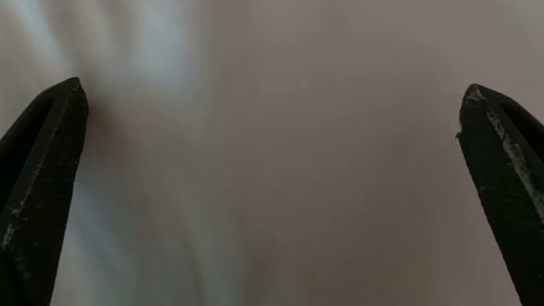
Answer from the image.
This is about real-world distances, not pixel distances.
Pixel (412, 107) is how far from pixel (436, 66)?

Around 23 millimetres

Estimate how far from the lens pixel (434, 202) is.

Around 271 millimetres

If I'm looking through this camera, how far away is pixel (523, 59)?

Around 273 millimetres

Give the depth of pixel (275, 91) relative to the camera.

Around 247 millimetres

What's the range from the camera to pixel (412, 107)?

Around 266 millimetres

